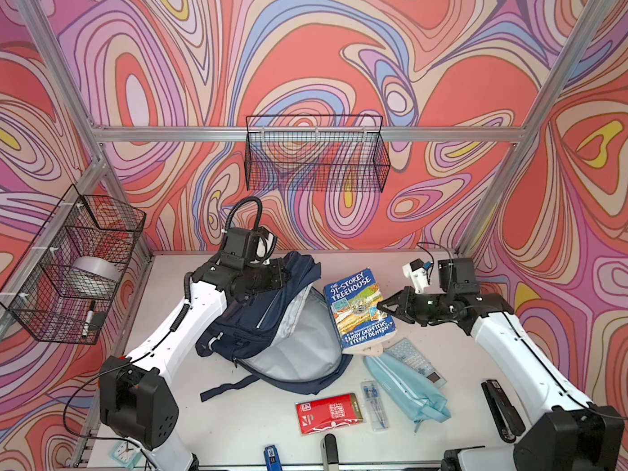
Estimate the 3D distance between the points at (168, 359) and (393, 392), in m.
0.631
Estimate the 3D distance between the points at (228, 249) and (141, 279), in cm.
71.5
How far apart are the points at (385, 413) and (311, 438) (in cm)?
20.1
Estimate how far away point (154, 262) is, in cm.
121.2
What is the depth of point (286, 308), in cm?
76.5
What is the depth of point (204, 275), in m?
0.589
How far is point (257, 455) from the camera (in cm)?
78.7
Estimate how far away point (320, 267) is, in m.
0.882
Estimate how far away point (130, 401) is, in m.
0.472
